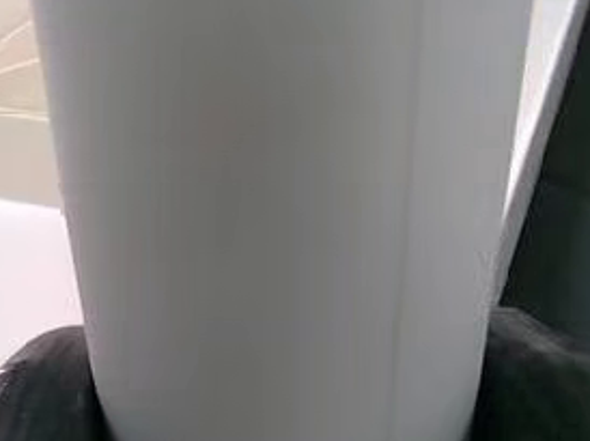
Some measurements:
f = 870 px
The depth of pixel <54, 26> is 6.1cm.
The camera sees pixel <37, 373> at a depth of 7.5cm.
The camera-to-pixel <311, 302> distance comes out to 6.2cm.
